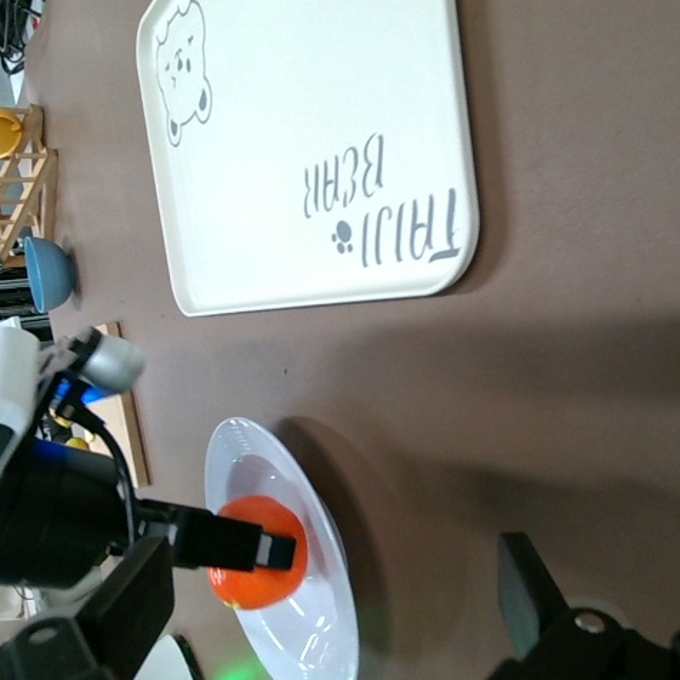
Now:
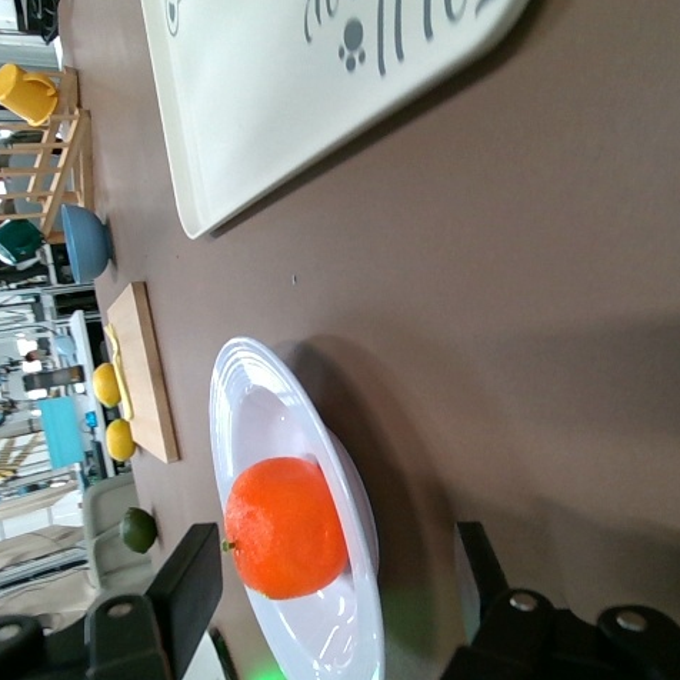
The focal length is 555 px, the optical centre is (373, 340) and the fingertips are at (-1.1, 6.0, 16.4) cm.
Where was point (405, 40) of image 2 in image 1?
[382, 253]
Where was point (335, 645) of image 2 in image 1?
[313, 649]
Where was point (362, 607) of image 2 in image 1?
[339, 619]
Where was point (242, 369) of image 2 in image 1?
[240, 440]
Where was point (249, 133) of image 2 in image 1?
[248, 255]
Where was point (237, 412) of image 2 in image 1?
[231, 467]
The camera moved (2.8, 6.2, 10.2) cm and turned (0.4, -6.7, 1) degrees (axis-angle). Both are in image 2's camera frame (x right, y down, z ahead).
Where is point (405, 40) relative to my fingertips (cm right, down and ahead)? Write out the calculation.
Same point in image 1: (382, 253)
Lens distortion: small
With the camera's turn undone = (382, 253) rotated by (-0.4, 6.7, -1) degrees = (446, 256)
Parallax in y = 256 - 40 = 216 px
Pixels from centre = 256 - 340 = -84 px
Depth = (focal length * move down - pixels from centre * move ahead) / parallax = (555 * 6.2 - (-84) * 10.2) / 216 = (3441 - (-856.8)) / 216 = 4297.8 / 216 = 19.9 cm
Right of the camera ≈ 1.1 cm
Down from the camera ≈ -10.9 cm
Offset = (right, down, depth) - fingertips = (1.1, -10.9, 19.9) - (-1.1, 6.0, 16.4) = (2.2, -16.9, 3.5) cm
Between the fingers? no
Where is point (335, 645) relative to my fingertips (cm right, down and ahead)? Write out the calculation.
Same point in image 1: (313, 649)
Lens distortion: small
With the camera's turn undone = (313, 649) rotated by (-0.4, 6.7, -1) degrees = (383, 653)
Parallax in x = 383 - 335 = 48 px
Pixels from centre = 383 - 373 = 10 px
Depth = (focal length * move right - pixels from centre * move ahead) / parallax = (555 * 2.8 - 10 * 10.2) / 48 = (1554 - 102) / 48 = 1452 / 48 = 30.2 cm
Right of the camera = (x - centre x) * depth / focal length = (335 - 373) * 30.2 / 555 = -2.1 cm
Down from the camera = (y - centre y) * depth / focal length = (645 - 340) * 30.2 / 555 = 16.6 cm
Offset = (right, down, depth) - fingertips = (-2.1, 16.6, 30.2) - (-1.1, 6.0, 16.4) = (-1.0, 10.6, 13.8) cm
Between the fingers? no
